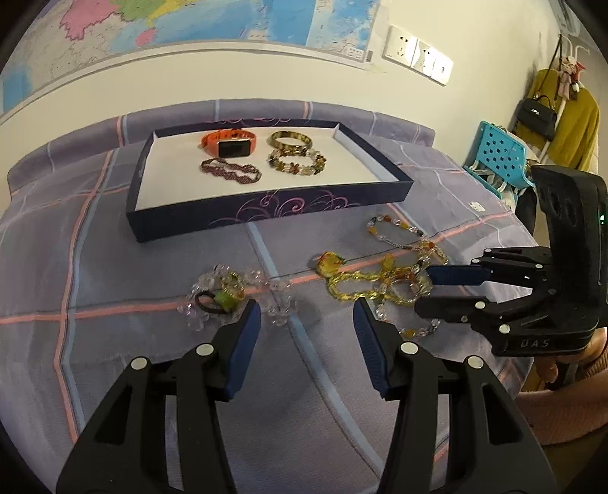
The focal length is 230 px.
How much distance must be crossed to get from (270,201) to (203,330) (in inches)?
4.42

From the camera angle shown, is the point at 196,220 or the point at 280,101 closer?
the point at 196,220

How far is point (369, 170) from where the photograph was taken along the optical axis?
31.1 cm

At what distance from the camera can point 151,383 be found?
2.19 inches

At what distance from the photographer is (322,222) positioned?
214 millimetres

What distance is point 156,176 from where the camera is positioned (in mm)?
213

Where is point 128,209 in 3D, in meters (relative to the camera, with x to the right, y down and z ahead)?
(-0.136, -0.027, 0.139)

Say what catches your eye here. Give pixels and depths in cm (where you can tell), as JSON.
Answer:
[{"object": "orange watch", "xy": [232, 146], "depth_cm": 25.2}, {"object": "clear bead bracelet", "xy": [236, 293]}, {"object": "tray", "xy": [266, 213], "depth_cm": 19.7}]

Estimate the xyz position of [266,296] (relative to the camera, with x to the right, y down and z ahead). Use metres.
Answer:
(-0.026, 0.034, 0.151)

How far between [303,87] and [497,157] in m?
0.775

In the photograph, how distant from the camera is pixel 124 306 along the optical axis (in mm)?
117

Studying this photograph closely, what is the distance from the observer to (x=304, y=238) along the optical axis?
7.73 inches

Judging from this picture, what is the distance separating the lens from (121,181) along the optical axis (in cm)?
20.0

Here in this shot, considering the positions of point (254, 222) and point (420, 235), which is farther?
point (420, 235)

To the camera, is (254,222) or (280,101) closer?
(254,222)

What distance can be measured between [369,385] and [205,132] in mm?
338

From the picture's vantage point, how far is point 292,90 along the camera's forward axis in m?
0.366

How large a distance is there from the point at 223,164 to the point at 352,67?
1.149 feet
